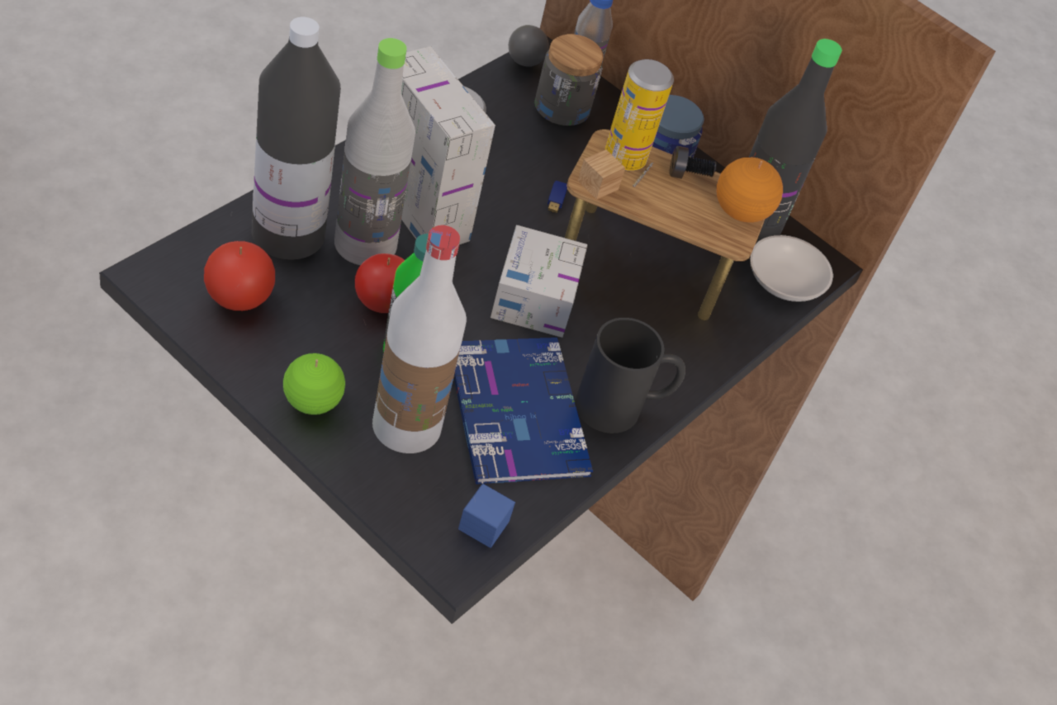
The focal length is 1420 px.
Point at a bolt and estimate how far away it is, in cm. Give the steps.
Location: (689, 164)
Opposite edges: (670, 160), (714, 170)
Size in the image = sqrt((714 - 670)**2 + (170 - 160)**2) = 45 px
Physical size ~ 5.7 cm
Distance = focal length * physical size / size in the image = 1420 * 5.7 / 45 = 179.9 cm
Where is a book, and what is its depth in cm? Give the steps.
Location: (519, 411)
Opposite edges: (463, 421), (573, 399)
Size in the image = sqrt((573 - 463)**2 + (421 - 399)**2) = 112 px
Physical size ~ 13.2 cm
Distance = focal length * physical size / size in the image = 1420 * 13.2 / 112 = 167.4 cm
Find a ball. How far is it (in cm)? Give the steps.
Location: (528, 45)
Opposite edges: (514, 31), (542, 59)
Size in the image = sqrt((542 - 514)**2 + (59 - 31)**2) = 40 px
Physical size ~ 5.4 cm
Distance = focal length * physical size / size in the image = 1420 * 5.4 / 40 = 191.7 cm
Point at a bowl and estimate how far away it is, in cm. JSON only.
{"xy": [790, 268], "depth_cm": 183.2}
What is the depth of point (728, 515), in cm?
232.6
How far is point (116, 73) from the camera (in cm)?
310.6
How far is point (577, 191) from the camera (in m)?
1.674
